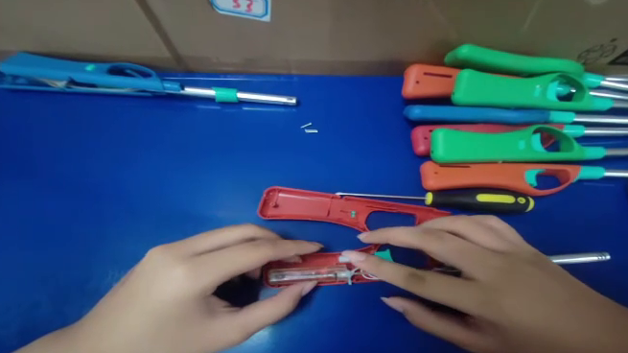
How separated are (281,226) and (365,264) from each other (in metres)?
0.087

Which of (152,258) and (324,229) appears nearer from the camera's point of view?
(152,258)

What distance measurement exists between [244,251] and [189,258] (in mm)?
28

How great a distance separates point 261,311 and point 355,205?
4.93 inches

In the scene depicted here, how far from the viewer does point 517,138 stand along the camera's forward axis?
0.824ft

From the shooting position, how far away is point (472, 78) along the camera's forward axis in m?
0.274

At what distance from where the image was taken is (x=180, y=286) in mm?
146

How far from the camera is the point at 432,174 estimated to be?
25.1 centimetres

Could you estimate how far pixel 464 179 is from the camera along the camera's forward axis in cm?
24.9

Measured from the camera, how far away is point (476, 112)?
0.279 m

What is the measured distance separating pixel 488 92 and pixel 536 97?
0.047 m

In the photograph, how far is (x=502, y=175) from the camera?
0.252 metres

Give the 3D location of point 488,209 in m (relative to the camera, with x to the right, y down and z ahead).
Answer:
(0.138, 0.035, 0.232)

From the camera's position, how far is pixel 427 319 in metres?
0.169

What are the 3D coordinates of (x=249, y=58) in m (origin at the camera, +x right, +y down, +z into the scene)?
(-0.057, -0.138, 0.312)

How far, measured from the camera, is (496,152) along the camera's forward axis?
249 millimetres

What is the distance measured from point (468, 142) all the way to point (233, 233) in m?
0.200

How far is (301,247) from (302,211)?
0.058 metres

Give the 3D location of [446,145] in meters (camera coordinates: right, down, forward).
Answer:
(0.105, -0.031, 0.247)

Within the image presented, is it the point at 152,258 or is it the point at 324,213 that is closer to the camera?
the point at 152,258
